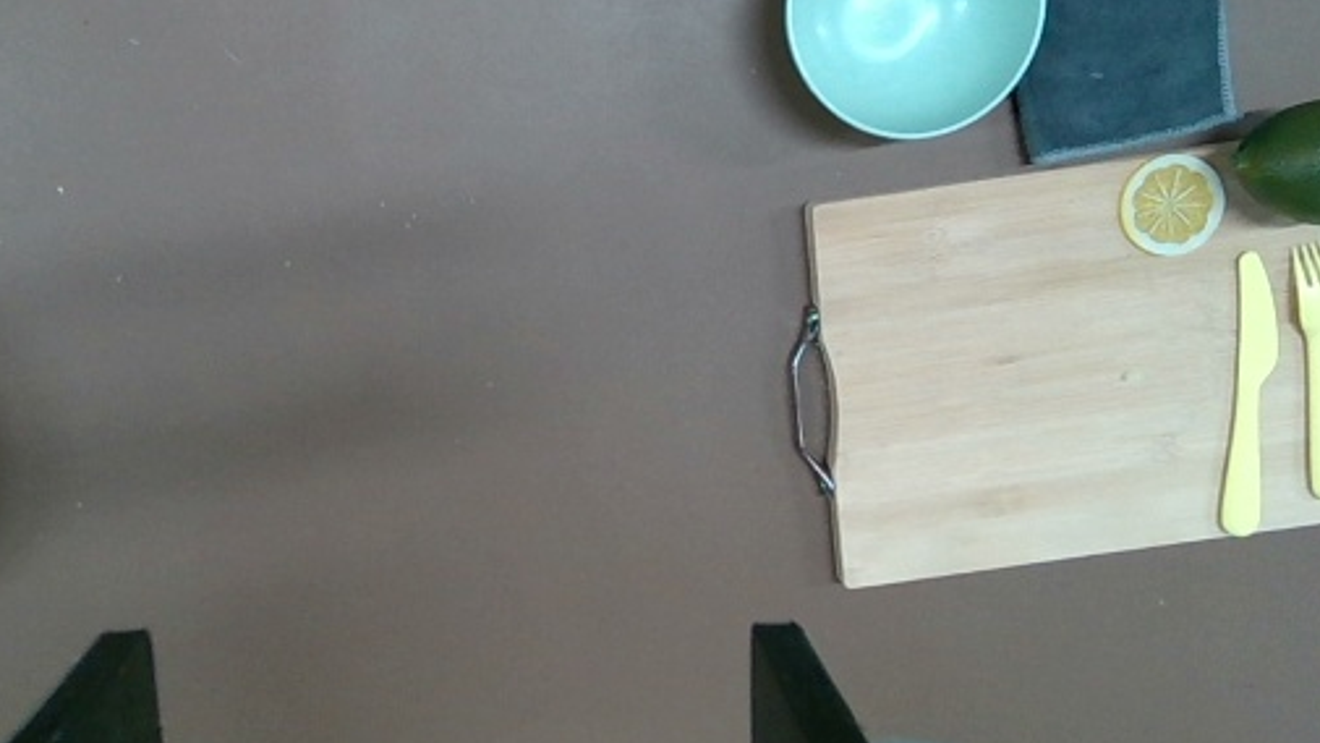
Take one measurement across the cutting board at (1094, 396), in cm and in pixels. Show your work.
Actual span ≈ 23.6 cm
Edge pixels: (1064, 169), (1115, 550)
Span in the image = √((1115 - 1064)² + (550 - 169)²) = 384 px
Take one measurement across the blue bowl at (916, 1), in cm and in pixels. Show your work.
Actual span ≈ 12.9 cm
Edge pixels: (788, 3), (1044, 3)
Span in the image = 1044 - 788 = 256 px
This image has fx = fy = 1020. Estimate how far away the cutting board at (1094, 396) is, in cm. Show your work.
Depth = focal length × actual span / span in the image = 1020 × 23.6 / 384 = 62.7 cm
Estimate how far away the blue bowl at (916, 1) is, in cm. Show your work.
Depth = focal length × actual span / span in the image = 1020 × 12.9 / 256 = 51.4 cm
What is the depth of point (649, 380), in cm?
59.9
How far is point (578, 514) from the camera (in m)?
0.612
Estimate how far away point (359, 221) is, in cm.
58.1
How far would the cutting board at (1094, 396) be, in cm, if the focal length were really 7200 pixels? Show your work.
Depth = focal length × actual span / span in the image = 7200 × 23.6 / 384 = 442.5 cm
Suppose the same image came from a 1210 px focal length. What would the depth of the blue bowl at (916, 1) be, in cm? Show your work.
Depth = focal length × actual span / span in the image = 1210 × 12.9 / 256 = 61.0 cm
